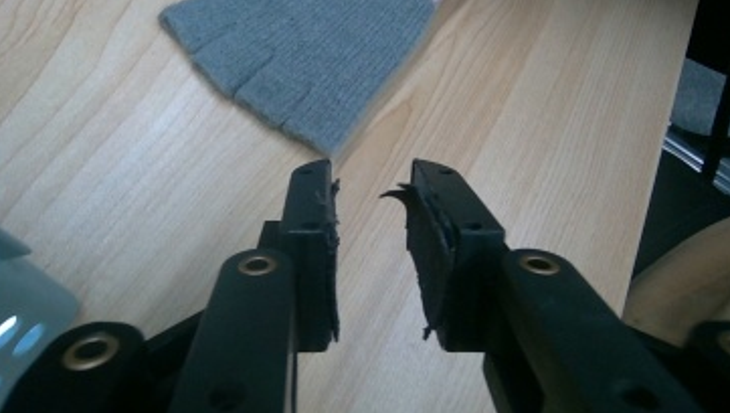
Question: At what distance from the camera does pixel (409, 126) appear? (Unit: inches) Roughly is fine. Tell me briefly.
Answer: The camera is separated from pixel (409, 126) by 8in.

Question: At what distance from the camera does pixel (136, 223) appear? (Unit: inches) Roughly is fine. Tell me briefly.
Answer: The camera is separated from pixel (136, 223) by 6in.

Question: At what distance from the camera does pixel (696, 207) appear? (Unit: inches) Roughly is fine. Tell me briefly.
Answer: The camera is separated from pixel (696, 207) by 12in.

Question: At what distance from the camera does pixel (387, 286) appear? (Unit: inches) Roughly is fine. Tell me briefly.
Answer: The camera is separated from pixel (387, 286) by 6in.

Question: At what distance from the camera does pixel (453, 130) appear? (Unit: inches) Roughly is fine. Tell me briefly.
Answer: The camera is separated from pixel (453, 130) by 8in.

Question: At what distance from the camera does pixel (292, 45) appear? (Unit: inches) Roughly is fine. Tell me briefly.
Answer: The camera is separated from pixel (292, 45) by 7in.

